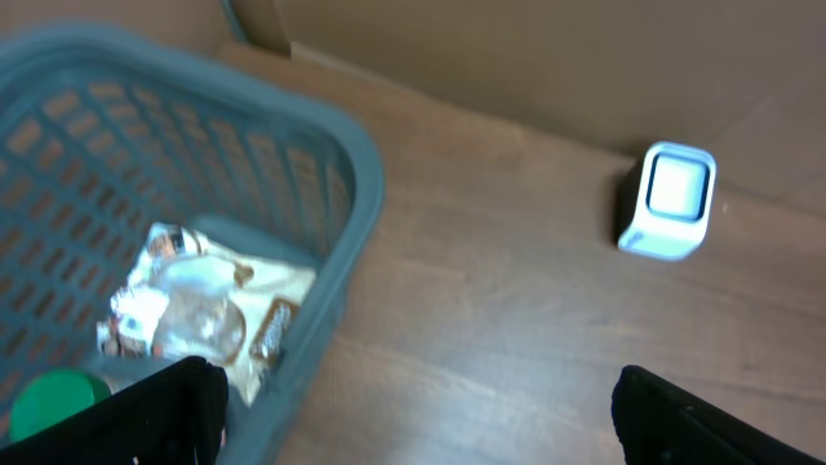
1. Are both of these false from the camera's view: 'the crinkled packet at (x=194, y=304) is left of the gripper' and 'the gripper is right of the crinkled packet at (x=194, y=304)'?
No.
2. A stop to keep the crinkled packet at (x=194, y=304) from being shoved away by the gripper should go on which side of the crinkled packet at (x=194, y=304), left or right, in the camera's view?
Left.
